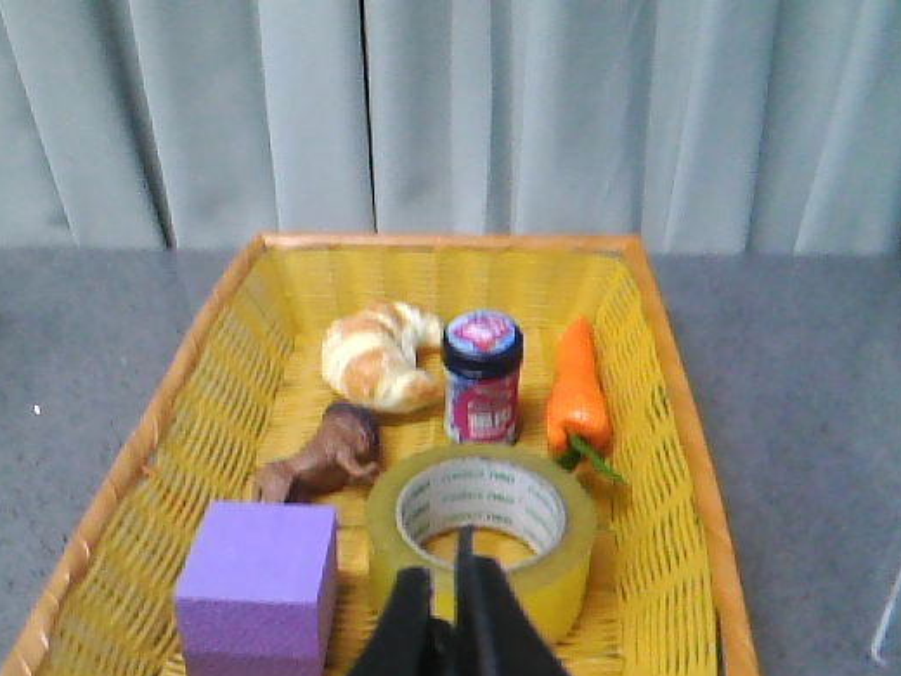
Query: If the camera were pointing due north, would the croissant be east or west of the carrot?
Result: West.
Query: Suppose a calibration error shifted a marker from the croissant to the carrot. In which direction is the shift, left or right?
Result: Right.
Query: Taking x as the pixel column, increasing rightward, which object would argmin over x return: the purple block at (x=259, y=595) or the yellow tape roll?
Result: The purple block.
